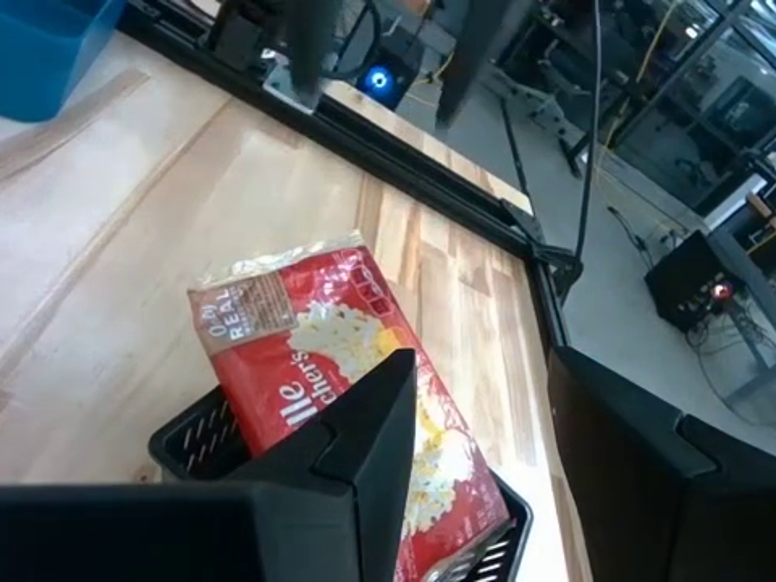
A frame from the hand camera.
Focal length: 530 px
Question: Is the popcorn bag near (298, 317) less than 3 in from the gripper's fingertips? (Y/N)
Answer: N

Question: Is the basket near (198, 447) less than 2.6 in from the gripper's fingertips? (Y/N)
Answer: N

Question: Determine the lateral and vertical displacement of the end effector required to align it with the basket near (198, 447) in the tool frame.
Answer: 4.4 in left, then 3.1 in down

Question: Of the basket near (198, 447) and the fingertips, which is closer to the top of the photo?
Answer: the fingertips

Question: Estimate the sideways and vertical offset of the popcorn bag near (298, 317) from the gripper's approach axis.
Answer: 3.1 in left, then 1.6 in down

